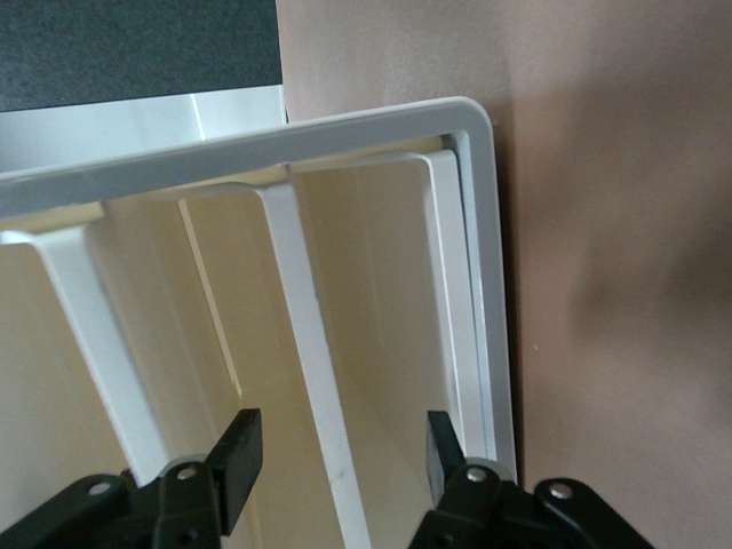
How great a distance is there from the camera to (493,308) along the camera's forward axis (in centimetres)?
20.0

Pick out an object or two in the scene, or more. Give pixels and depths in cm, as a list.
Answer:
- white drawer lip (310, 344): 17.4 cm

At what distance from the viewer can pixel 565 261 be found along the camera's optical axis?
0.17 metres

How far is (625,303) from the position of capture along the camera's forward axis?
0.14 meters

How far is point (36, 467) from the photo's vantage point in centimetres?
20.6

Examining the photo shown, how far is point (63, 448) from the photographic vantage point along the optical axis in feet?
0.70

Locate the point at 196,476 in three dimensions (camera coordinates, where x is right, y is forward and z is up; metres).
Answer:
(-0.044, 0.112, -0.050)

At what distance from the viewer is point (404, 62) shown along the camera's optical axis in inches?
9.94

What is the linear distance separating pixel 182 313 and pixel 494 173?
18.3 centimetres

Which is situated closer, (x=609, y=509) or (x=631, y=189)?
(x=609, y=509)

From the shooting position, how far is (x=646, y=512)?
155 mm

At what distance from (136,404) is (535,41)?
190 millimetres

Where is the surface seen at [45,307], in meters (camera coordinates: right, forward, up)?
(-0.143, 0.193, -0.012)

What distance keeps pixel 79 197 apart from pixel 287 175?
0.214ft

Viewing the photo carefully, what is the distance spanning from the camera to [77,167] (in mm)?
131

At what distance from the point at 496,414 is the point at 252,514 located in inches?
7.95

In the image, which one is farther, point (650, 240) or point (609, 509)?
point (650, 240)

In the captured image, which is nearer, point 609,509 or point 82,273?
point 609,509
